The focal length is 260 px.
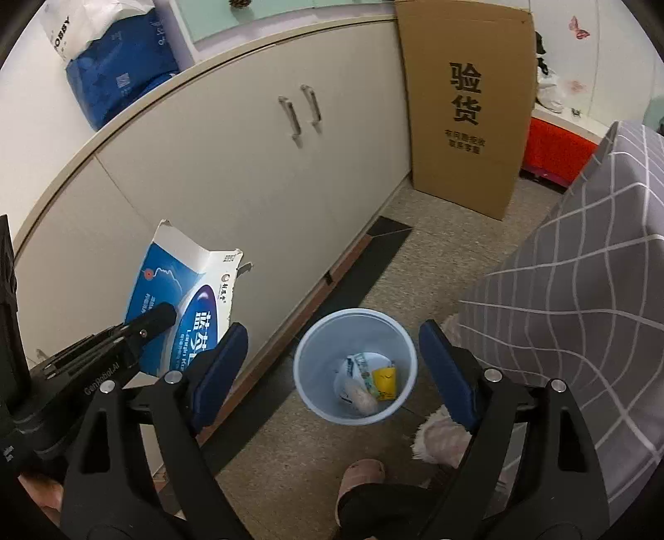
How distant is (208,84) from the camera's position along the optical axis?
31.6 centimetres

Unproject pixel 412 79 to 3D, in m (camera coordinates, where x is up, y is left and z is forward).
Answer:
(0.608, -0.273, 0.699)

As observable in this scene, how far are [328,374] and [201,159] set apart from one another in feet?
1.957

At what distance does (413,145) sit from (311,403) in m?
0.953

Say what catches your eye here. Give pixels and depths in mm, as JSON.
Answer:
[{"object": "bin", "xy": [355, 366], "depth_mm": 670}]

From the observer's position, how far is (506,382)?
62mm

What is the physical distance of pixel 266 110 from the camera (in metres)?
0.430

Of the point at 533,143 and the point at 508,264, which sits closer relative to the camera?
the point at 508,264

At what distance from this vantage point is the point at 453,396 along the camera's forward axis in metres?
0.071

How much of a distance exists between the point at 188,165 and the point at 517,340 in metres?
0.509

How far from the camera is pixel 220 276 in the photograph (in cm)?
18.5

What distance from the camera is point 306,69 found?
447 mm

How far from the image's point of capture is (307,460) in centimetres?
55.9

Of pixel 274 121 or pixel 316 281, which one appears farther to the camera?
pixel 316 281

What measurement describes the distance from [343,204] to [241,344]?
70.6 centimetres

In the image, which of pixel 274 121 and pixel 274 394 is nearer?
pixel 274 121

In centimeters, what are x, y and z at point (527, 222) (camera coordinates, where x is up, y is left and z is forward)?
(14.4, -83.2, 85.8)

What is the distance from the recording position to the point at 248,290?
1.951 feet
